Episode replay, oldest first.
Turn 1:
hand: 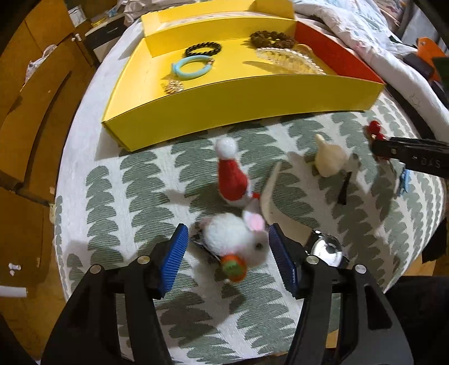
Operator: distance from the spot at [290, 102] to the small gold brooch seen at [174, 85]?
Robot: roughly 5.9 inches
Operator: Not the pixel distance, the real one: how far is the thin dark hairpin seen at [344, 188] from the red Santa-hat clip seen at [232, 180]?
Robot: roughly 4.9 inches
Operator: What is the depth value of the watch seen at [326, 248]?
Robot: roughly 5.2 inches
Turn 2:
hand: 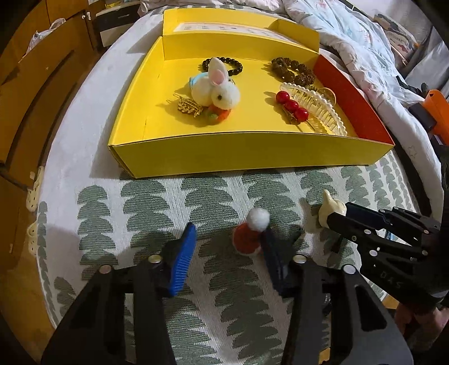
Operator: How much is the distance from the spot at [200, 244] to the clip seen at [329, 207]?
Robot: roughly 5.3 inches
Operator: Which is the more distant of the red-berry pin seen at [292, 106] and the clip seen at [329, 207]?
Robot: the red-berry pin
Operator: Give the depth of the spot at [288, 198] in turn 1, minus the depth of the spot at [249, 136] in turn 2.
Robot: 1.4 inches
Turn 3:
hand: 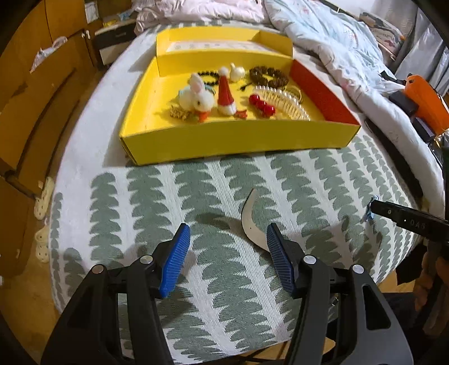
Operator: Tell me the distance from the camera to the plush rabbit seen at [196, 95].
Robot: roughly 8.2 inches
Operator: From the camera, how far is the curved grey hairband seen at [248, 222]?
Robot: roughly 7.7 inches
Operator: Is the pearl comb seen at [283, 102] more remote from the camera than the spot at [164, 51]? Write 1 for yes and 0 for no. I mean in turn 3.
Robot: 0
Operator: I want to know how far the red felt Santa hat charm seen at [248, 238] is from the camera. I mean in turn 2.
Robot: roughly 4.8 inches
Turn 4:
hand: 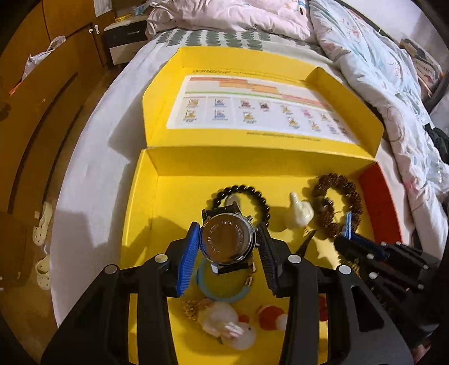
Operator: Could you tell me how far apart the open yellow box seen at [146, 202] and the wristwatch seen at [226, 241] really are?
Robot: roughly 4.3 inches
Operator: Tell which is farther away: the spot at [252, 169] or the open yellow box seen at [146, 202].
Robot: the spot at [252, 169]
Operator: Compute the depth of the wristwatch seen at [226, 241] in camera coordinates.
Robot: roughly 4.2 inches
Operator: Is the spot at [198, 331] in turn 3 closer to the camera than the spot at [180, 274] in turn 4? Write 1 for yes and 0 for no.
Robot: 0
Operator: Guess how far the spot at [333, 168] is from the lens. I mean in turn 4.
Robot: roughly 8.3 inches
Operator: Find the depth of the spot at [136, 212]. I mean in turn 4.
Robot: roughly 5.7 inches
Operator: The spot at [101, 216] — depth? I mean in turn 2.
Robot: roughly 5.5 inches
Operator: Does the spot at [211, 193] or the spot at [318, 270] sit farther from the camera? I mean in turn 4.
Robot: the spot at [211, 193]
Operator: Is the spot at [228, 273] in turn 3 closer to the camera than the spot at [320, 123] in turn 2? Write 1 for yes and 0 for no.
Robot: 1
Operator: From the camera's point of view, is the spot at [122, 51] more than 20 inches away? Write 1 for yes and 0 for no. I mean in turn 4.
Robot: 1
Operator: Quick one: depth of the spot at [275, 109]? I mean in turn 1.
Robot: roughly 6.4 inches
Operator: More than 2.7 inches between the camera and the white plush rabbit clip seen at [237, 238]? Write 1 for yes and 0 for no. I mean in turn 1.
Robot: 1
